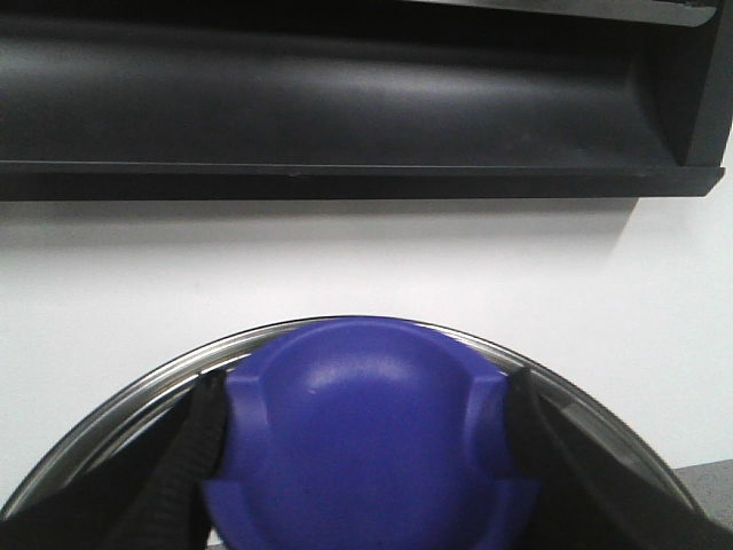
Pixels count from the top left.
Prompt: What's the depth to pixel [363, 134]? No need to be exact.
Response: 37 cm

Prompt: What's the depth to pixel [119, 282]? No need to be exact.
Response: 40 cm

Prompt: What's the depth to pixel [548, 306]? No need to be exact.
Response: 50 cm

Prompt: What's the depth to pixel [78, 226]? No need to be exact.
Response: 38 cm

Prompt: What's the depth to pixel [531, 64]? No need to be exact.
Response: 42 cm

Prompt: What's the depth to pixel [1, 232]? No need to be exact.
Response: 37 cm

